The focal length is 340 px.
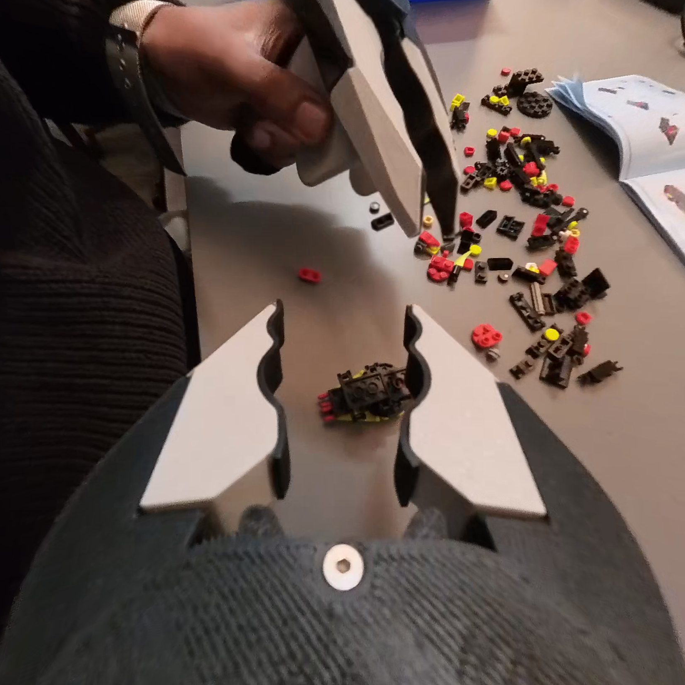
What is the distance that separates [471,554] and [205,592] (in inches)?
1.54

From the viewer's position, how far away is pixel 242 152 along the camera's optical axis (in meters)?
0.212

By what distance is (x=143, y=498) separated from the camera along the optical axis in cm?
6.4

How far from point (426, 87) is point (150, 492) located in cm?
19.4

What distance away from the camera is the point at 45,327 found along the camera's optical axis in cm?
13.2

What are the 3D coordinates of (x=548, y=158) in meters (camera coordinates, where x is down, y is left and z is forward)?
(-0.160, -0.178, 0.284)

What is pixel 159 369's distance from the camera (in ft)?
0.530

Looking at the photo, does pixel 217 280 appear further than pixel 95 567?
Yes

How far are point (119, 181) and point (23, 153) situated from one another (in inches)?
2.90

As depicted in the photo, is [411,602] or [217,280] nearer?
[411,602]

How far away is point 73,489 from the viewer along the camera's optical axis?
140mm

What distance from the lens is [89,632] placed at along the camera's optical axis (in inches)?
1.76

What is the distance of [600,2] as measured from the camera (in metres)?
0.383

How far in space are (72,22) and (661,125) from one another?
1.377 feet

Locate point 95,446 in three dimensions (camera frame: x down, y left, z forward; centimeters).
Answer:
(4.3, 10.2, 14.1)

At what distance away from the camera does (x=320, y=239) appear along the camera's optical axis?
0.250 metres

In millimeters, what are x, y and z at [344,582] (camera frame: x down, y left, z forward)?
(37, 0, 53)

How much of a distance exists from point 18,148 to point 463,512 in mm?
202

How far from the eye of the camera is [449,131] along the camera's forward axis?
0.161m

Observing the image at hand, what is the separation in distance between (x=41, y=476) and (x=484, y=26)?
1.762 feet
